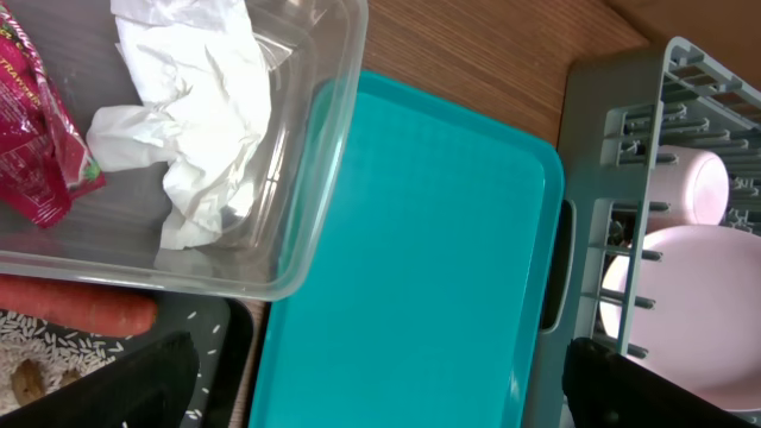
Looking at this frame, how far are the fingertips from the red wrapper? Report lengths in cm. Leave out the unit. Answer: 22.9
